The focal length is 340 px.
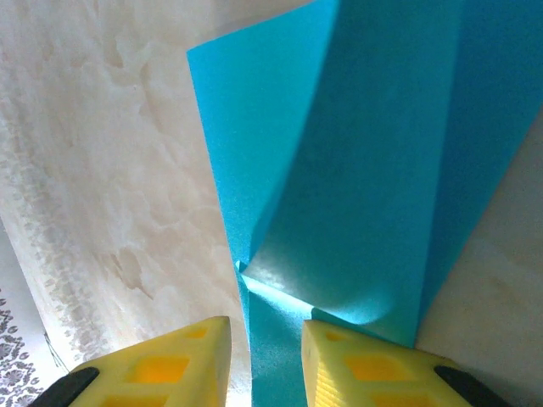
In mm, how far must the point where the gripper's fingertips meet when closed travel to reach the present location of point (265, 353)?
18

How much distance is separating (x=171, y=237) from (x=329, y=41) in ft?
0.32

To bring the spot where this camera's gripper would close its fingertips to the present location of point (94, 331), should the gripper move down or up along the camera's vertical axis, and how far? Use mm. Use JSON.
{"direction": "down", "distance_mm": 78}

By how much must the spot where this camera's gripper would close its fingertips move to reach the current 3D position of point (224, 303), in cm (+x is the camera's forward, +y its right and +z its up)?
(2.8, -1.8, 0.0)

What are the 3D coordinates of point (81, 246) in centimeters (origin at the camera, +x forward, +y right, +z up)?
(24.0, -13.8, -2.8)

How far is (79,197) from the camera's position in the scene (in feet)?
0.67

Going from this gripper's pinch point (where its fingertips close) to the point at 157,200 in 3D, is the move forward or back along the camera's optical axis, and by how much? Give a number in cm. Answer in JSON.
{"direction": "forward", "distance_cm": 3.9}

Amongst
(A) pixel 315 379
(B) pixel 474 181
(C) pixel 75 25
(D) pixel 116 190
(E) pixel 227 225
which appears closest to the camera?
(B) pixel 474 181

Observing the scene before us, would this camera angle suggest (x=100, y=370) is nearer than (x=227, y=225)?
Yes

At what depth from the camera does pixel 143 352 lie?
7.0cm

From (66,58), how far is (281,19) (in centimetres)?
13.1

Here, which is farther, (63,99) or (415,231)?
(63,99)

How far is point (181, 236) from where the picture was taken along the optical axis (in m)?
0.13

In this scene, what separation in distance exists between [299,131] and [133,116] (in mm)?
81

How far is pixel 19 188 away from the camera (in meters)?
0.34

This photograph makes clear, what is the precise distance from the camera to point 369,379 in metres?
0.06

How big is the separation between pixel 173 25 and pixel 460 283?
0.10 metres

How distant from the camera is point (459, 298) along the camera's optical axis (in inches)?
2.39

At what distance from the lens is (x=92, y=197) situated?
186 millimetres

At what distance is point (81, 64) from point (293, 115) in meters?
0.12

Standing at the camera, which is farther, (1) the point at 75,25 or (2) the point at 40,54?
(2) the point at 40,54

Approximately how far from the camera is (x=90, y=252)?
8.92 inches

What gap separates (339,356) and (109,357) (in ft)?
0.15

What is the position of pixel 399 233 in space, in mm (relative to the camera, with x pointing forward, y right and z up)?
(63, 24, -5)

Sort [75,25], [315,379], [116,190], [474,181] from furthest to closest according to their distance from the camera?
[116,190], [75,25], [315,379], [474,181]

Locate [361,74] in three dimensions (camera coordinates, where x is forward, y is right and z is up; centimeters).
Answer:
(5.8, 1.6, 2.3)

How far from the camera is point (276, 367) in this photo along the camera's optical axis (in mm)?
106
